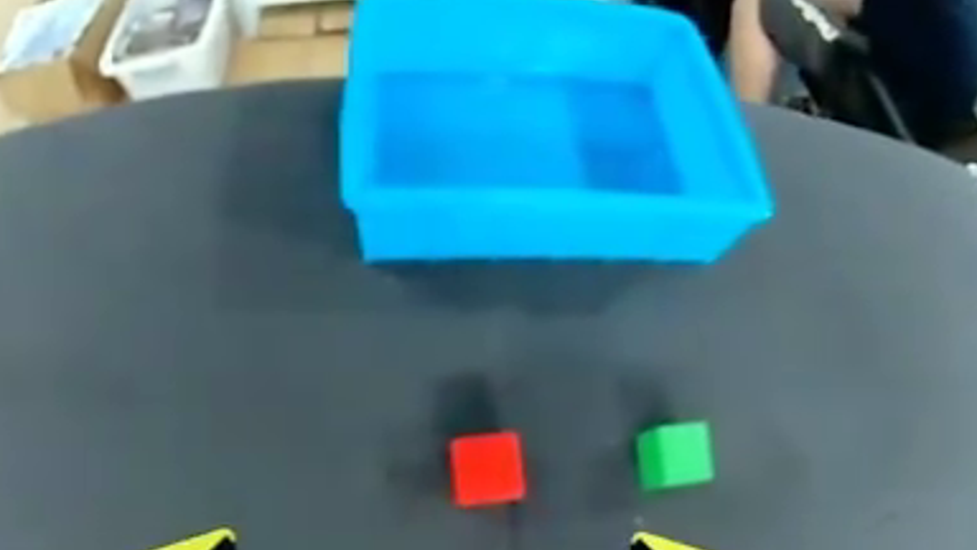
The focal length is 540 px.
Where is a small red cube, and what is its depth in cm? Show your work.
Location: (487, 464)
Endpoints: (451, 473), (521, 465)
Size in pixels = sqrt((521 - 451)^2 + (473 - 465)^2) = 70 px
Physical size: about 3.3 cm
Distance from the camera = focal length * physical size / size in pixels = 540 * 3.3 / 70 = 25.5 cm
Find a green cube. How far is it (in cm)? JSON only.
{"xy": [672, 451], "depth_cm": 24.4}
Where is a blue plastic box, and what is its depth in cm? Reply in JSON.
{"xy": [520, 126], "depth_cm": 33.3}
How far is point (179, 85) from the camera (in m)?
1.153
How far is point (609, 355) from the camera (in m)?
0.289
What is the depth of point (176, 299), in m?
0.286
